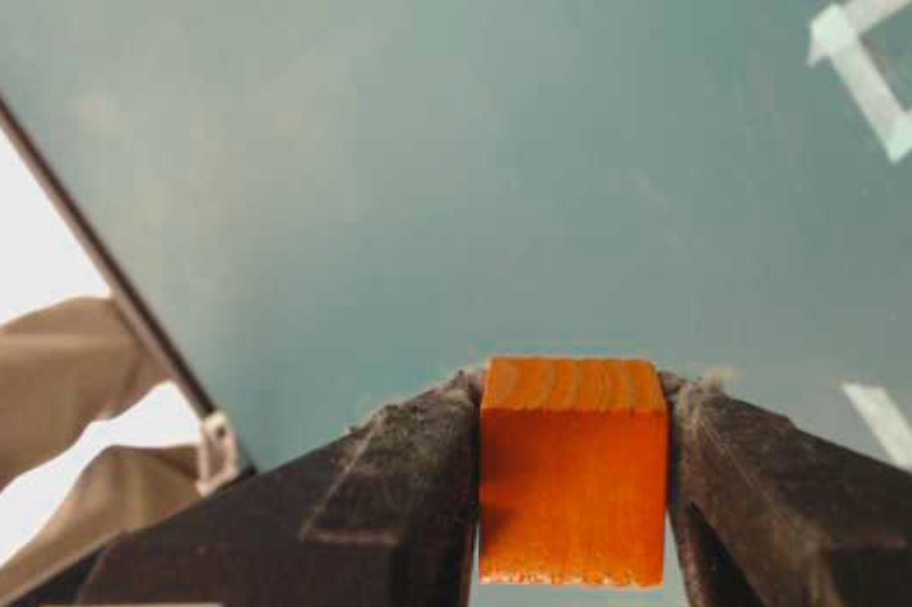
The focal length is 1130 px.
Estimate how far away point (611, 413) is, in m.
0.131
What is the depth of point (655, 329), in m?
0.463
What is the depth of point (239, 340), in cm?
49.9
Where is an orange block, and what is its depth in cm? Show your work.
Pixel: (571, 428)
Endpoints: (570, 583), (575, 360)
Size in the image = √((575 - 570)² + (583 - 360)²) = 223 px
True size ≈ 2.8 cm
Depth = focal length · true size / size in the image = 1130 · 2.8 / 223 = 14.2 cm
